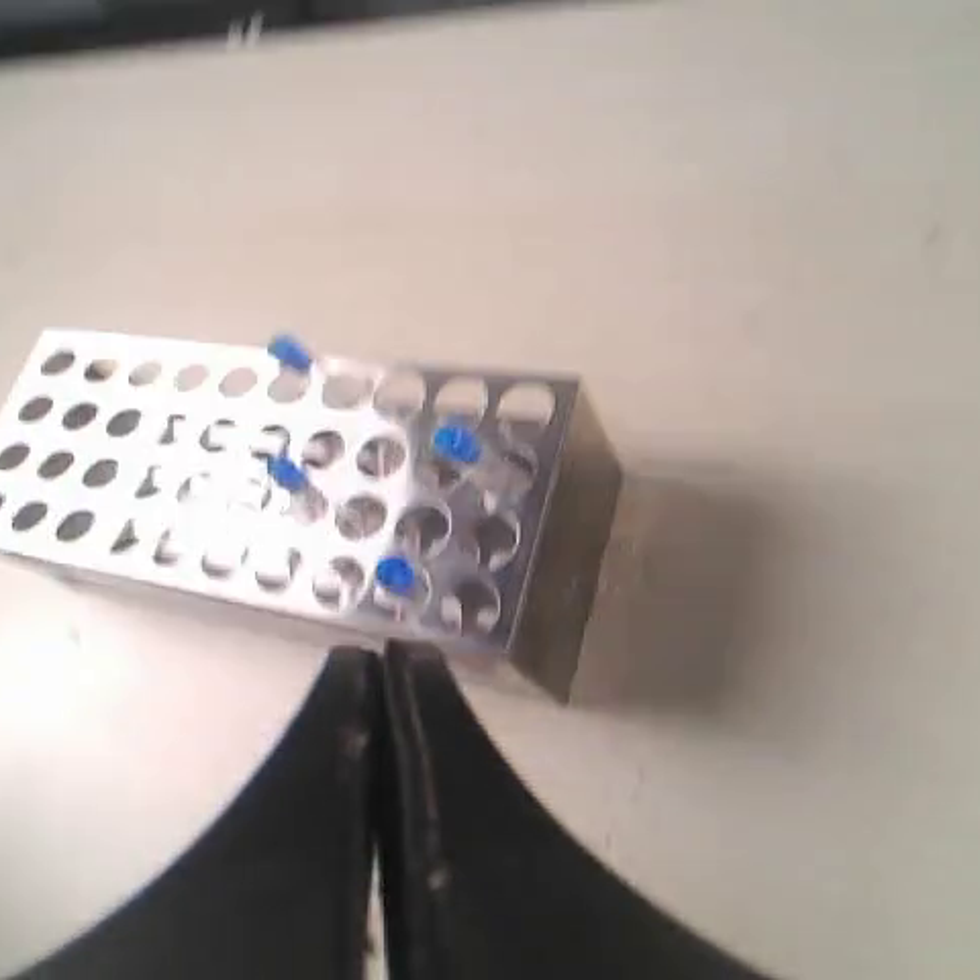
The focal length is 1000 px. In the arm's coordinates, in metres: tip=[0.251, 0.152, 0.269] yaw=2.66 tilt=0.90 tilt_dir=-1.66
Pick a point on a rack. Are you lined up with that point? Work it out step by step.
Rack: pixel (82, 513)
Spot straight below the gripper: (721, 872)
Offset right in the image ≈ -0.241 m
Offset up in the image ≈ 0.142 m
Image right, in the arm's axes = (cos(yaw), sin(yaw)) = (cos(2.66), sin(2.66)) = (-0.886, 0.463)
Image up, in the arm's axes = (-sin(yaw), cos(yaw)) = (-0.463, -0.886)
Move = offset right × image right + offset up × image up = -0.241 × (-0.886, 0.463) + 0.142 × (-0.463, -0.886) = (0.148, -0.237) m
Goal = tip + move = (0.251, 0.152) + (0.148, -0.237) = (0.399, -0.085) m
Length of the move = √(0.148² + (-0.237)²) = 0.279 m
Lined up (within 0.02 m)? 0.279 ≥ 0.02, so no
